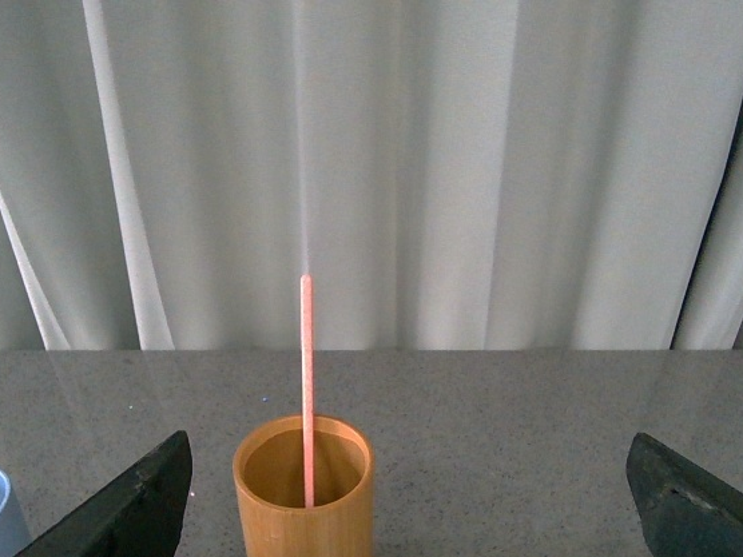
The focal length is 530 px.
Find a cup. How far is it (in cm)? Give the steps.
Position in the image: (308, 553)
Edges: (242, 528), (372, 528)
Apparent span = 372 − 242 = 130 px
Physical span ≈ 7.6 cm
Distance = focal length × physical span / apparent span = 530 × 7.6 / 130 = 31.0 cm
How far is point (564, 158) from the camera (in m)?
0.553
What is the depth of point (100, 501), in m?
0.078
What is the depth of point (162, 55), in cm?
48.8
